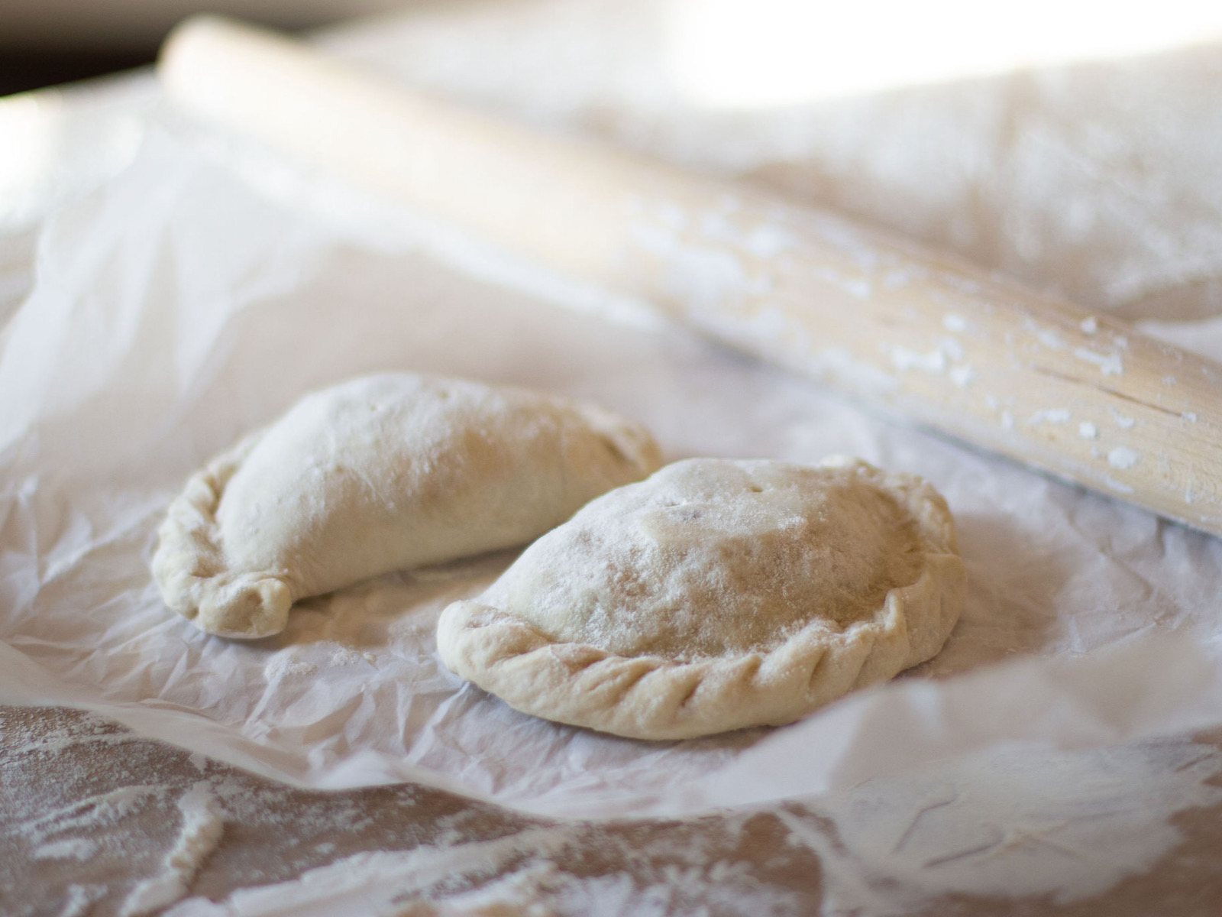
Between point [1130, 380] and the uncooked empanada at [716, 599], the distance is one hundred thirty millimetres.
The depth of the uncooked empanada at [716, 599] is three hundred forty-five millimetres.
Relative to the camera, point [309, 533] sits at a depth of three hundred eighty-three millimetres.
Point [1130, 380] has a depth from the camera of three hundred eighty-seven millimetres.
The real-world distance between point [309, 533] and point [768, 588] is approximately one hundred twenty millimetres.
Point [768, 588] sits three hundred forty-eight millimetres from the camera.
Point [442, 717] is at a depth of three hundred fifty-one millimetres.
